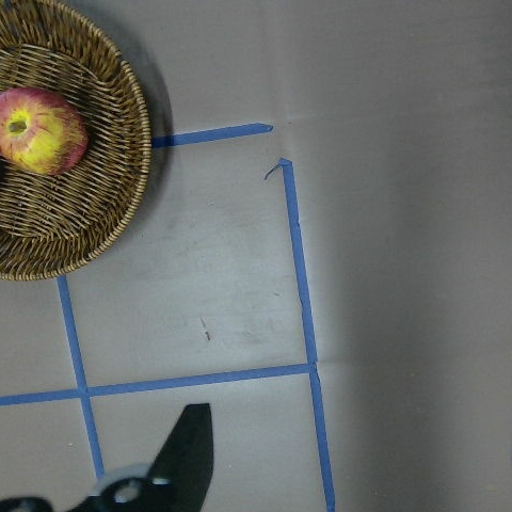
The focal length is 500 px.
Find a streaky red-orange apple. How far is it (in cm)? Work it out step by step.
Location: (35, 128)
Endpoints: (24, 169), (50, 91)
Apparent size = sqrt((50 - 24)^2 + (169 - 91)^2) = 82 px
Actual size ≈ 6.8 cm
Distance = focal length * actual size / apparent size = 500 * 6.8 / 82 = 41.5 cm
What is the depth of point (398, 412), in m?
0.49
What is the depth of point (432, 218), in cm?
45.9
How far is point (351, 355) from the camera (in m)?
0.48
